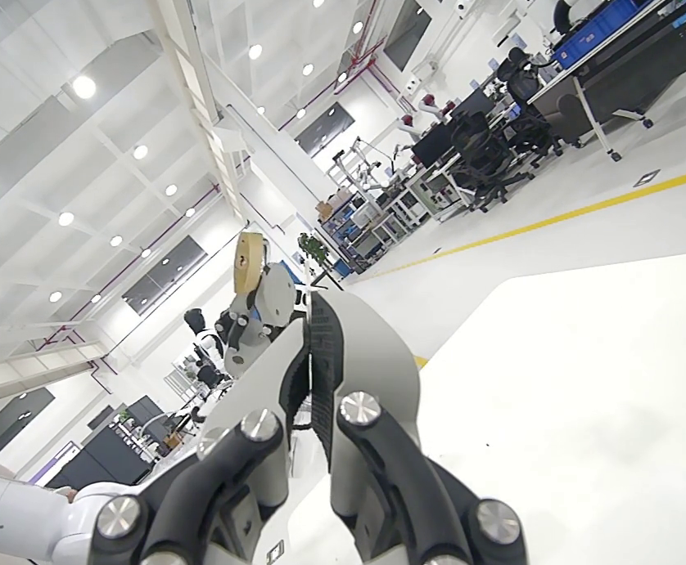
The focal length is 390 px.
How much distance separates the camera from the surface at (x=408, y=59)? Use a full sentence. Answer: The surface at (x=408, y=59) has a depth from the camera of 25.1 feet.
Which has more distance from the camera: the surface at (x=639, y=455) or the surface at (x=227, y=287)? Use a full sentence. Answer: Of the surface at (x=227, y=287) and the surface at (x=639, y=455), the more distant from the viewpoint is the surface at (x=227, y=287).
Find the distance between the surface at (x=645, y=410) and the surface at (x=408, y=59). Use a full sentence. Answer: The direct distance between the surface at (x=645, y=410) and the surface at (x=408, y=59) works out to 28.0 feet.
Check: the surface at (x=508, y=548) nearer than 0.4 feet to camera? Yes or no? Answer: Yes.
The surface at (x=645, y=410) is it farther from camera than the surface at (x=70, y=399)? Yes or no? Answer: No.
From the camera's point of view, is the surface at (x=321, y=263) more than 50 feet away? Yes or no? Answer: No.
